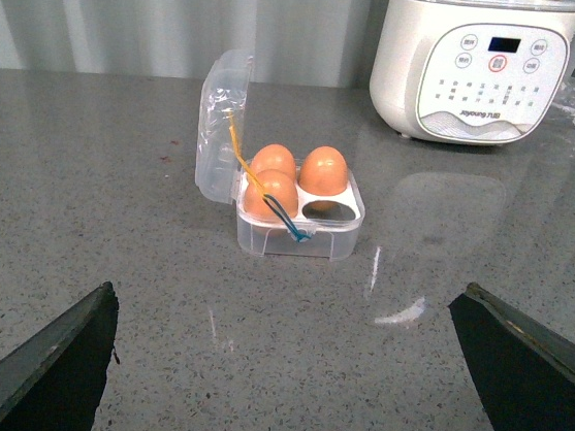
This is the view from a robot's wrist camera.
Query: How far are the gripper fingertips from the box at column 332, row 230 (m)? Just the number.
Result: 0.211
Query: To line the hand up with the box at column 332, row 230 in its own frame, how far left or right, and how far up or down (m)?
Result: 0.054 right, 0.095 down
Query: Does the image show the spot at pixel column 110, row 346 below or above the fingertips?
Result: below
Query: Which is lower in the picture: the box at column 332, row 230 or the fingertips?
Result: the fingertips
